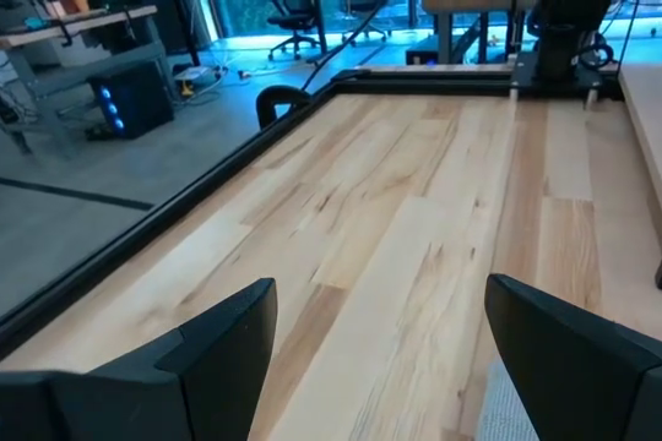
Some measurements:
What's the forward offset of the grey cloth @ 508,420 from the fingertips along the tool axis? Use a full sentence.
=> The grey cloth @ 508,420 lies ahead of the gripper tips, along the gripper axis, by 5.5 centimetres.
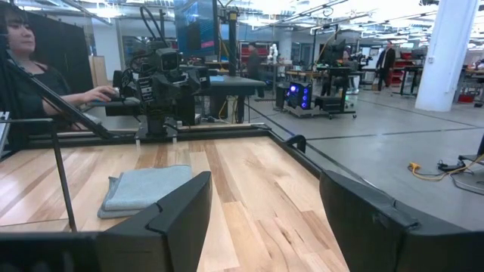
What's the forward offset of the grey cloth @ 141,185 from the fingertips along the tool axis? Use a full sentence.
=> The grey cloth @ 141,185 lies ahead of the gripper tips, along the gripper axis, by 30.8 centimetres.
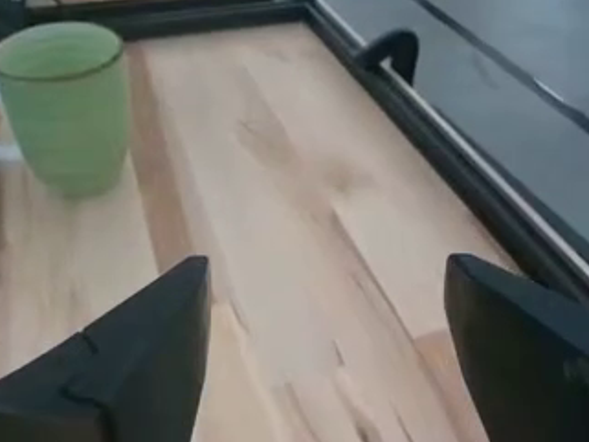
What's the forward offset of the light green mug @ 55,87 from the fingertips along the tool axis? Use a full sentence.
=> The light green mug @ 55,87 lies ahead of the gripper tips, along the gripper axis, by 26.4 centimetres.
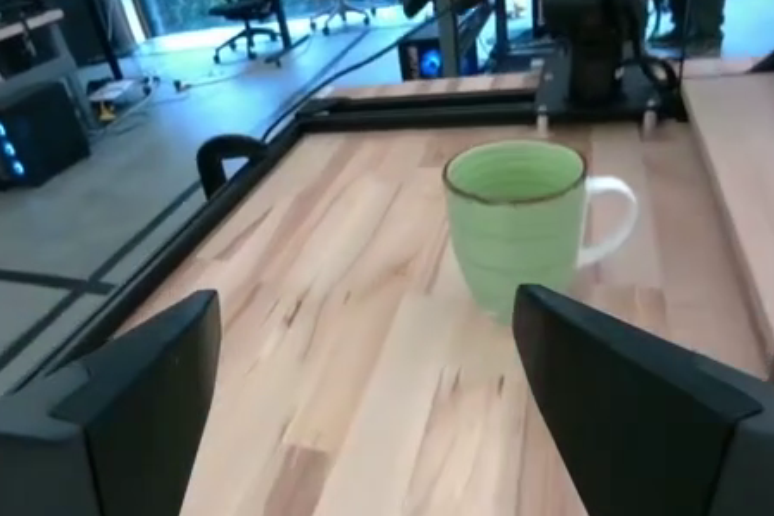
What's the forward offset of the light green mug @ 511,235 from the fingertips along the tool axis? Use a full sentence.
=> The light green mug @ 511,235 lies ahead of the gripper tips, along the gripper axis, by 20.9 centimetres.
